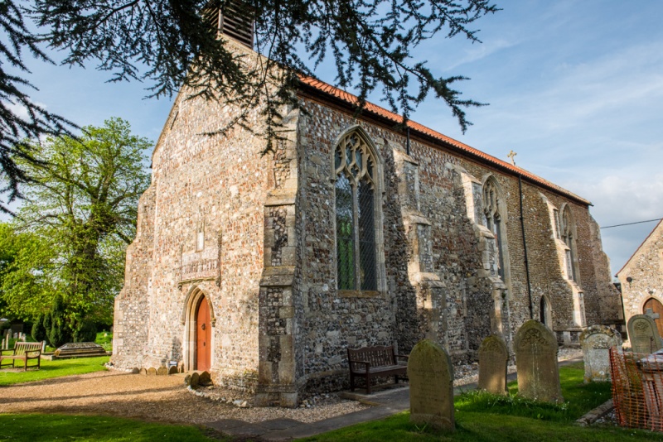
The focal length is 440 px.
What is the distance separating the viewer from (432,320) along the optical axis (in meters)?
12.0

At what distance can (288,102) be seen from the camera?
5699 mm

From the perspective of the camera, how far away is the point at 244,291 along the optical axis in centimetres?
1099

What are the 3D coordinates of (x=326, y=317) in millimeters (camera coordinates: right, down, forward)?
(-112, 2366, 10859)

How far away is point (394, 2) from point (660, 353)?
7567 millimetres

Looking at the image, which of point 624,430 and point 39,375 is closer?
point 624,430

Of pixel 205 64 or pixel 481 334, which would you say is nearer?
pixel 205 64

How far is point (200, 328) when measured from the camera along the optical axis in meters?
12.9

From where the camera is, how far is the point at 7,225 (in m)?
31.5

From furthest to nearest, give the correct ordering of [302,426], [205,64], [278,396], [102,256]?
[102,256] → [278,396] → [302,426] → [205,64]

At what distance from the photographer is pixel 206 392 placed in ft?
34.3

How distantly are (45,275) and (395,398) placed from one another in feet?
69.2

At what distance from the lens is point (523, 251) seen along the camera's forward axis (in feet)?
65.3

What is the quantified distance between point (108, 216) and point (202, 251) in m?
14.2

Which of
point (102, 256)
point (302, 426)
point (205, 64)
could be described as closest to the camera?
point (205, 64)

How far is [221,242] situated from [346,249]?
3419mm

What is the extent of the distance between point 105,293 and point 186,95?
14181mm

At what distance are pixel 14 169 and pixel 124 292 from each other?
1221 cm

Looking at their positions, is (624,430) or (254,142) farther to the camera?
(254,142)

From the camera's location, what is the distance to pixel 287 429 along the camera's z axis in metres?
7.24

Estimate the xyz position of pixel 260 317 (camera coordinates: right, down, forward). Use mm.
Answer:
(-1489, 2029, 9312)

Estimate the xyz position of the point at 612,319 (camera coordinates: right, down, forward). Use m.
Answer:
(16.05, 5.67, 25.36)

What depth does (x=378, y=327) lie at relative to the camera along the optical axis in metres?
12.2
